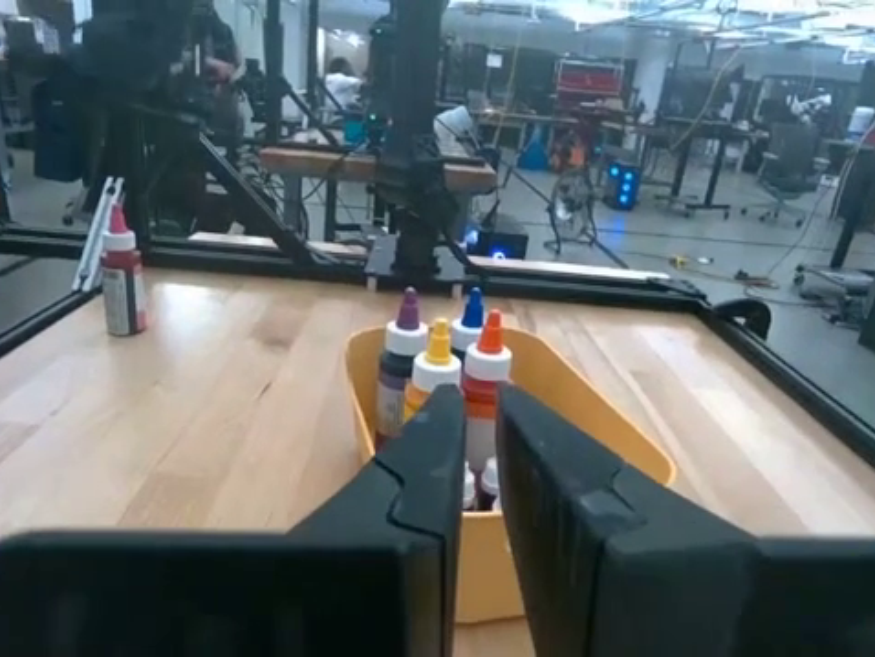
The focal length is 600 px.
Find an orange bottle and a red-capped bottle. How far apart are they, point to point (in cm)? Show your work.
Orange bottle: pixel (438, 365), depth: about 33.5 cm
Red-capped bottle: pixel (123, 295), depth: about 54.7 cm
Difference in the image plane: about 28.9 cm
Depth difference = 54.7 - 33.5 = 21.2 cm
Straight-line distance = sqrt(difference in the image plane^2 + depth difference^2) = sqrt(28.9^2 + 21.2^2) = 35.8 cm
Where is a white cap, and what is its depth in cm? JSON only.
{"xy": [405, 344], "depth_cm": 36.4}
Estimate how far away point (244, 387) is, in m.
0.489
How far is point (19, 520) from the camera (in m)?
0.324
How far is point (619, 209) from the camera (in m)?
4.775
